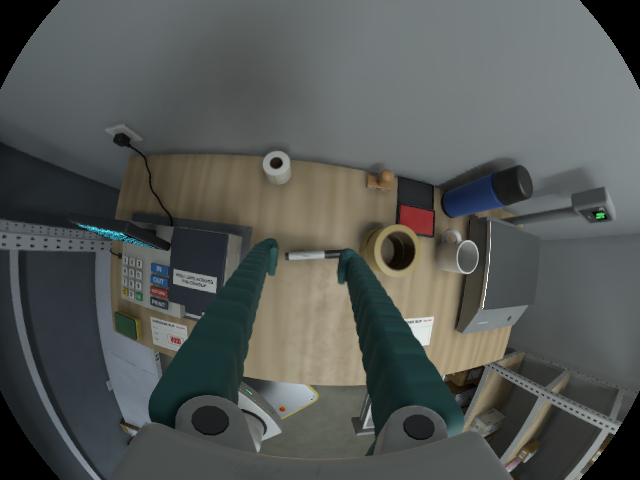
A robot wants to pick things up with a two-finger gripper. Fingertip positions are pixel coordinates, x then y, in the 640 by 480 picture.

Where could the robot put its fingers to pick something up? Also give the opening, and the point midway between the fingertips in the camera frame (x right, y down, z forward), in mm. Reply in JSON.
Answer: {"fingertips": [[444, 223], [461, 248]], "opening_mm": 80, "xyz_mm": [322, -9, 446]}

